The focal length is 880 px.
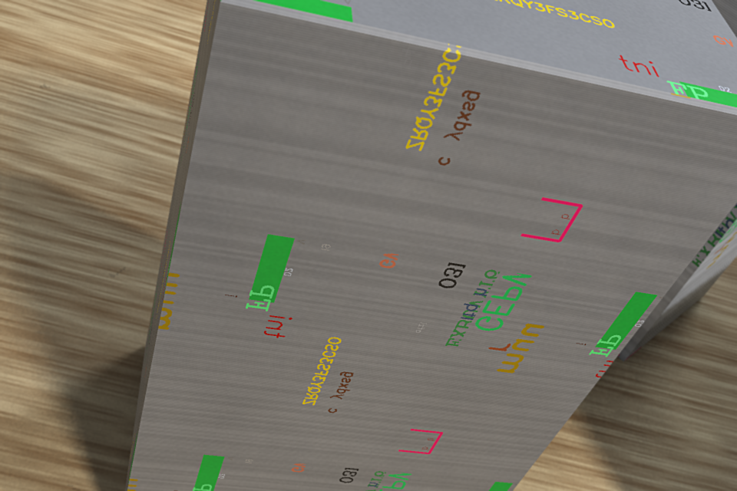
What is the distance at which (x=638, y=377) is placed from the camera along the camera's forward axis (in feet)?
1.02

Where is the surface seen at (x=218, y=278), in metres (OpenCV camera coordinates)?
(-0.026, 0.006, 0.154)

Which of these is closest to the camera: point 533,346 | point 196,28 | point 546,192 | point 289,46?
point 289,46

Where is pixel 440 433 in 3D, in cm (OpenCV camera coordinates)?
(1.6, 4.1, 19.4)

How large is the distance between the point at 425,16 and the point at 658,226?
0.06 meters

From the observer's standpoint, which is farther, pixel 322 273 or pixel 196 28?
pixel 196 28

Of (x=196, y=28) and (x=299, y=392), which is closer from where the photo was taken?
(x=299, y=392)

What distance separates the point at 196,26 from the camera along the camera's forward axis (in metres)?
0.39

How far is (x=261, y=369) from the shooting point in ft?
0.57

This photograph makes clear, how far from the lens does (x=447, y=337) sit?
17.0cm

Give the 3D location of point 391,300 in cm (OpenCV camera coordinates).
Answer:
(0.4, 1.0, 16.1)

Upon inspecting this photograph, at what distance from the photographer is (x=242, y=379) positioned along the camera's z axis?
0.17 metres

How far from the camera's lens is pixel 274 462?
0.648 feet

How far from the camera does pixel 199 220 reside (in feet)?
0.47

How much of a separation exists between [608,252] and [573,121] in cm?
3.2

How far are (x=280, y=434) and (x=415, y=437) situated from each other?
30 millimetres

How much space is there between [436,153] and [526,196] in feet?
0.06

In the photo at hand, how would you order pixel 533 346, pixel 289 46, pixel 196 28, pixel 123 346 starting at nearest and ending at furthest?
pixel 289 46, pixel 533 346, pixel 123 346, pixel 196 28

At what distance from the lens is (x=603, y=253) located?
15.6cm

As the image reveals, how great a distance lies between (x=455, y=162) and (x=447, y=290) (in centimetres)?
3.0

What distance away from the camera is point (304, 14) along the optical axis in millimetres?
119

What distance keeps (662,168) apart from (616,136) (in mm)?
11

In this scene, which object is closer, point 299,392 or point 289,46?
point 289,46
